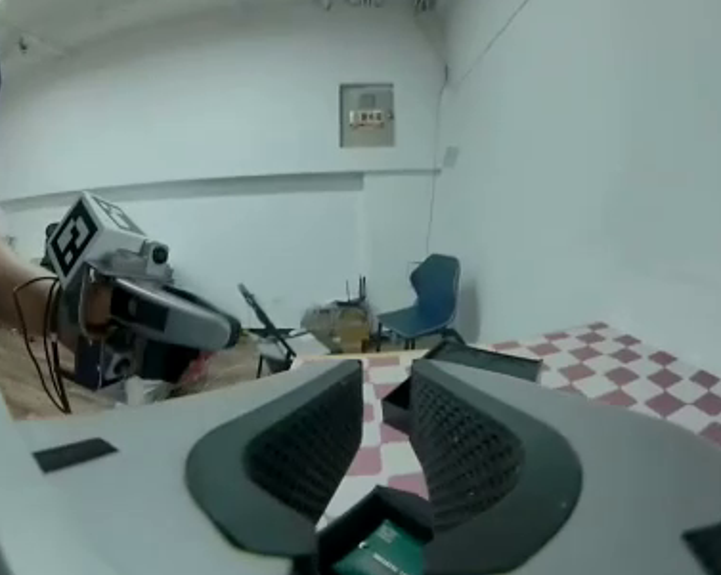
The depth at the point at (287,113) is 2.02 m.
From the viewpoint of this photo, the point at (387,100) is 2.01 m away.
The distance from the camera to the point at (167,96) is 1.93 m.
A string stretched from the point at (138,266) to the point at (551,33) would measure 1.42 m.
Relative to the camera, the point at (502,266) sits at a depth of 1.55 m.
The point at (167,96) lies at a distance from the point at (287,113) of about 1.15 m.
The depth at the point at (366,310) is 2.33 m.
